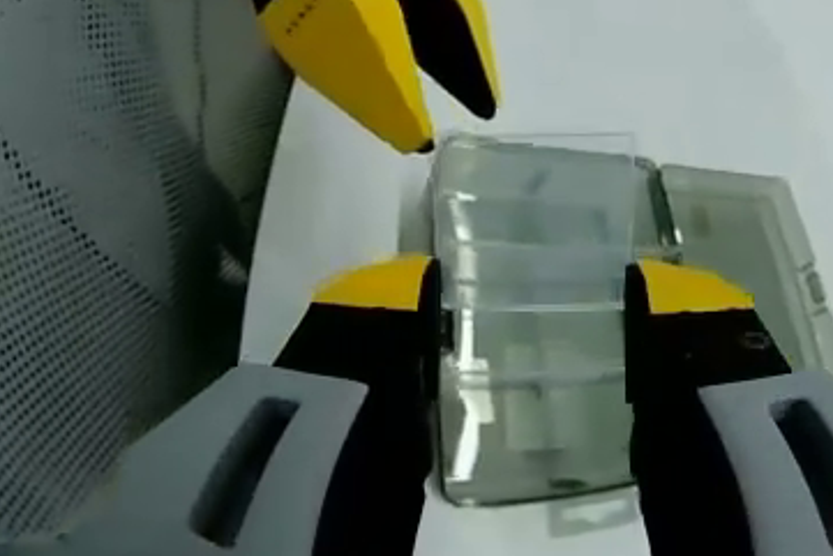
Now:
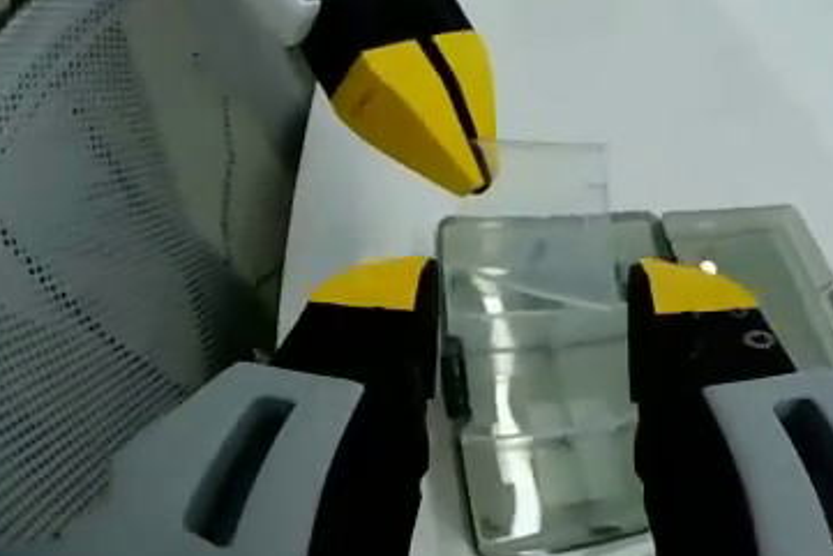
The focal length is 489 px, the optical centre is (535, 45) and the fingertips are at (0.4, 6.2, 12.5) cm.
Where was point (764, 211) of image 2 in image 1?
[755, 179]
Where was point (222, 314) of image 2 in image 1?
[197, 218]
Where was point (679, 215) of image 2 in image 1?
[674, 169]
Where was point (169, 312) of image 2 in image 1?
[144, 212]
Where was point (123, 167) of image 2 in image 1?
[117, 59]
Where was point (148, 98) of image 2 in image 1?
out of view
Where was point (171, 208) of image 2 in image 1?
[160, 109]
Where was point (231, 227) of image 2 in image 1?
[215, 133]
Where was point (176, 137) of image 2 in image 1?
[171, 34]
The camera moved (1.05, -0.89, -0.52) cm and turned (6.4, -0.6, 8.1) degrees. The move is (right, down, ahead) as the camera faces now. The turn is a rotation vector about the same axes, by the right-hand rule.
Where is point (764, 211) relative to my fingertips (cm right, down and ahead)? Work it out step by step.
Same point in image 1: (755, 179)
Lens distortion: too large to triangulate
Estimated depth ≈ 27.9 cm
Right of the camera ≈ 14.9 cm
Down from the camera ≈ 10.8 cm
From the fingertips = (right, down, depth) − fingertips = (14.9, 10.8, 27.9) − (0.4, 6.2, 12.5) = (14.5, 4.6, 15.4) cm
Would closing now pinch that exact spot? no
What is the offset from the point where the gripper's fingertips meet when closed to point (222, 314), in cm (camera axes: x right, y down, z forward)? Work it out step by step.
Same point in image 1: (197, 218)
Lens distortion: too large to triangulate
Estimated depth ≈ 20.3 cm
Right of the camera ≈ -17.7 cm
Down from the camera ≈ 15.3 cm
From the fingertips = (right, down, depth) − fingertips = (-17.7, 15.3, 20.3) − (0.4, 6.2, 12.5) = (-18.1, 9.1, 7.8) cm
Would closing now pinch that exact spot? no
